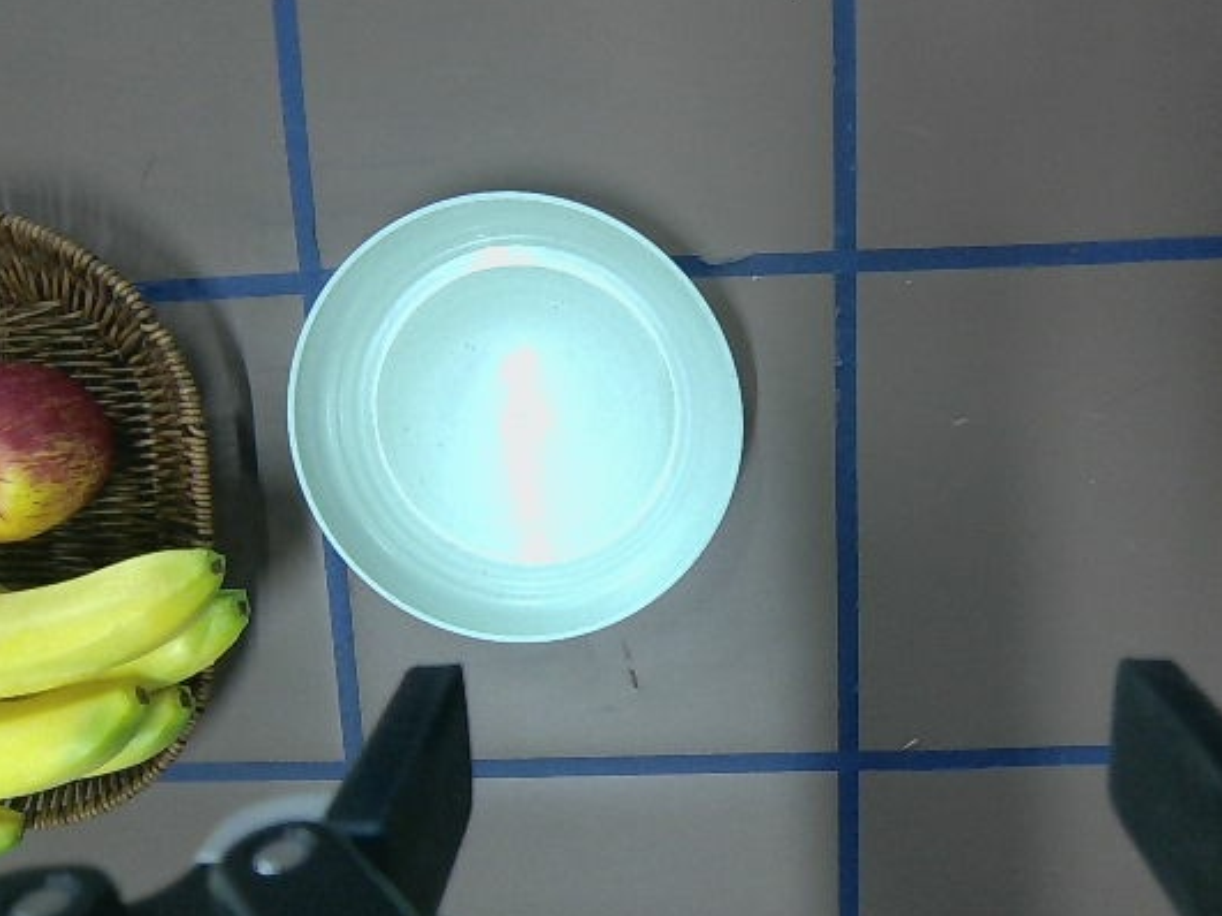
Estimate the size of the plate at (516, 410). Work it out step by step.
Physical size ≈ 19.7 cm
Edges: (352, 255), (675, 579)
Size in the image = √((675 − 352)² + (579 − 255)²) = 457 px
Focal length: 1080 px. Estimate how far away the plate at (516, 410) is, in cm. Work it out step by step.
Depth = focal length × physical size ÷ size in the image = 1080 × 19.7 ÷ 457 = 46.6 cm
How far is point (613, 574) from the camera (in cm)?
48.9
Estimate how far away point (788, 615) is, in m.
0.504
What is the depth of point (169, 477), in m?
0.480
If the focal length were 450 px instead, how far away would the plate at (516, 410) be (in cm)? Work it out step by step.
Depth = focal length × physical size ÷ size in the image = 450 × 19.7 ÷ 457 = 19.4 cm
